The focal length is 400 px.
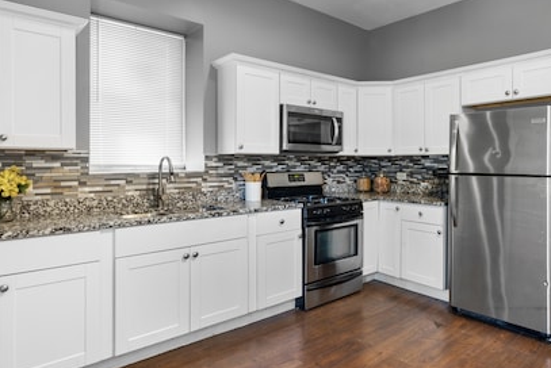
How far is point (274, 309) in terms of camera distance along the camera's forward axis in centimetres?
335

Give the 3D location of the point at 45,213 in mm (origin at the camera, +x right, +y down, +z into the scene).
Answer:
(-1477, 180, 2815)

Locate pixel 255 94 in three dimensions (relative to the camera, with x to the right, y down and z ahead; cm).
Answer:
(-16, -78, 346)

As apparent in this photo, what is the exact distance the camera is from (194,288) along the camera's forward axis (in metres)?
2.84

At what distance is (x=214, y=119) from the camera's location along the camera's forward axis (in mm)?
3601

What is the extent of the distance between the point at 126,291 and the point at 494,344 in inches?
96.9

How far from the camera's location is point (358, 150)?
14.0 feet

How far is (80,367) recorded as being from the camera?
2.46 m

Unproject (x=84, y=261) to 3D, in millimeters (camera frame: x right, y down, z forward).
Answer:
(-1054, 430, 2418)

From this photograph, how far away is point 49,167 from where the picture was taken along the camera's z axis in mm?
2855

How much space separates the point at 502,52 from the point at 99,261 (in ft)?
12.3

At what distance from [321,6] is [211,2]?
129 centimetres

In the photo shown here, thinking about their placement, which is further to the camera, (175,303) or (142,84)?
(142,84)

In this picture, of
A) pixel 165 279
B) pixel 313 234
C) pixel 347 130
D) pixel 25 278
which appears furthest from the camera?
pixel 347 130

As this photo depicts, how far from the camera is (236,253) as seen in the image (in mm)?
3031

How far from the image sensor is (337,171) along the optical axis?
4.55m

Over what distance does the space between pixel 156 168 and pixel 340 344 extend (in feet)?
6.73

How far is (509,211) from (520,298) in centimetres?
63

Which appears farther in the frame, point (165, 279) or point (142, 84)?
point (142, 84)

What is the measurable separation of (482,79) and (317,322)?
2512 millimetres

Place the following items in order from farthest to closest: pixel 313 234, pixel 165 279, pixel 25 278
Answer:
1. pixel 313 234
2. pixel 165 279
3. pixel 25 278

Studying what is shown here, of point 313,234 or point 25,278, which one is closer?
point 25,278

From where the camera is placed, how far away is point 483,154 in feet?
9.55
